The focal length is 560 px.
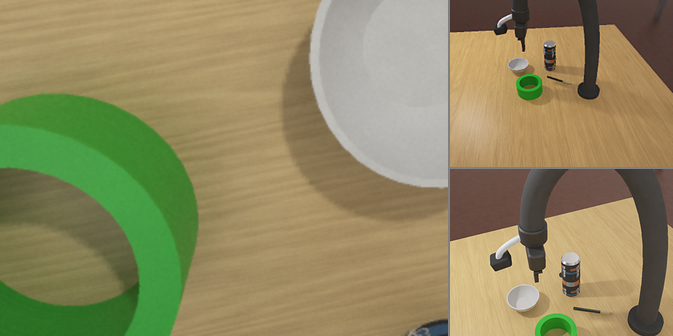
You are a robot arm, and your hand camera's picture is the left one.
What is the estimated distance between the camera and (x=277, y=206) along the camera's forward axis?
0.231 metres

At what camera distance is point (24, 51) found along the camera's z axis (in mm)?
219

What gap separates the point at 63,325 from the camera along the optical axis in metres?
0.238

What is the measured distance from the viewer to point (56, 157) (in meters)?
0.179

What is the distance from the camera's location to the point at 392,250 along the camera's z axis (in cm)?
23.4

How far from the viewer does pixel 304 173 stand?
226 mm

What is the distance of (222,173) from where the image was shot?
228 mm

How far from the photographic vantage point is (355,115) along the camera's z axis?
0.656 feet
